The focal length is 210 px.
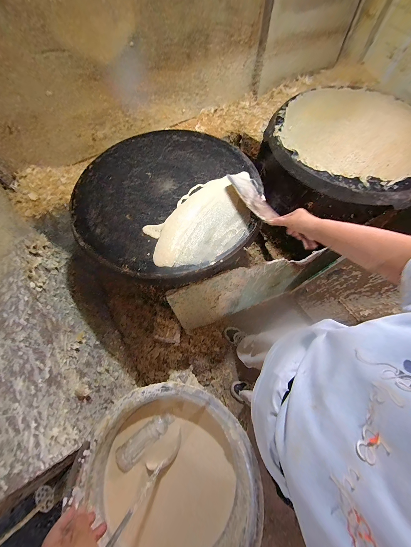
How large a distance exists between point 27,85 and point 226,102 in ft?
2.612

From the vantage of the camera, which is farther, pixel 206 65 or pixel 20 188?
pixel 206 65

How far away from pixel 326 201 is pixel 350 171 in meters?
0.114

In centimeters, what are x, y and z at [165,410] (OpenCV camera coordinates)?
(-11.2, 38.9, 58.3)

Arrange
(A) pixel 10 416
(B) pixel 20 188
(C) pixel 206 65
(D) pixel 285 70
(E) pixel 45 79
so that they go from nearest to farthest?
(A) pixel 10 416
(E) pixel 45 79
(B) pixel 20 188
(C) pixel 206 65
(D) pixel 285 70

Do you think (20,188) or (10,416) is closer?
(10,416)

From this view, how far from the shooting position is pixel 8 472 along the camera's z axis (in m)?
0.325

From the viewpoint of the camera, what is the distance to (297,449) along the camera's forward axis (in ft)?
0.777

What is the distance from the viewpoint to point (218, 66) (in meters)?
0.870

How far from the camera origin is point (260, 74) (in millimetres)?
918

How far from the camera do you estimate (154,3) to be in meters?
0.644

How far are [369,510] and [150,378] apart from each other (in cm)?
103.0

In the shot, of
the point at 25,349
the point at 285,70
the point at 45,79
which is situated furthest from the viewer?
the point at 285,70

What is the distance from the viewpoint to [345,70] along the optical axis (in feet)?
3.313

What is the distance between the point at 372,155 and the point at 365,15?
727mm

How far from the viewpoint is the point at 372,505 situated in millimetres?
155

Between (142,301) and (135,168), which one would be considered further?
(142,301)

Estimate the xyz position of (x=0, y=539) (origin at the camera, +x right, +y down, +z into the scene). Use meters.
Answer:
(-0.361, 0.470, 0.363)

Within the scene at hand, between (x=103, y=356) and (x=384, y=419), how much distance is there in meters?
0.851

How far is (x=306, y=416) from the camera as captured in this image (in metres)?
0.257

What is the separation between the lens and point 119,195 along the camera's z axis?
66.2 cm

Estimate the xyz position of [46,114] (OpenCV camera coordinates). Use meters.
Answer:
(-0.548, -0.547, 0.709)

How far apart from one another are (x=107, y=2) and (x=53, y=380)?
3.474ft
